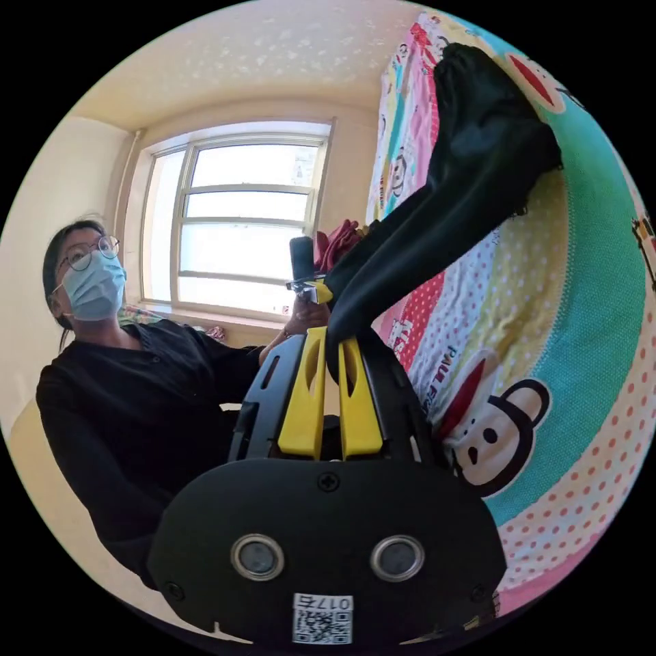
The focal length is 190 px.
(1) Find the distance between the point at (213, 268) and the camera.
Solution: Approximately 1.59 m
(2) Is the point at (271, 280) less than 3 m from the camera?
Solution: Yes
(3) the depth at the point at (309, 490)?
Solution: Approximately 0.04 m
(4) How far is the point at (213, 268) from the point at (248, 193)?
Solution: Approximately 0.77 m
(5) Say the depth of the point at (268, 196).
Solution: Approximately 1.38 m
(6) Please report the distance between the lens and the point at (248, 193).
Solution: Approximately 1.34 m
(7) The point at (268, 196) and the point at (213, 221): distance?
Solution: Approximately 0.55 m
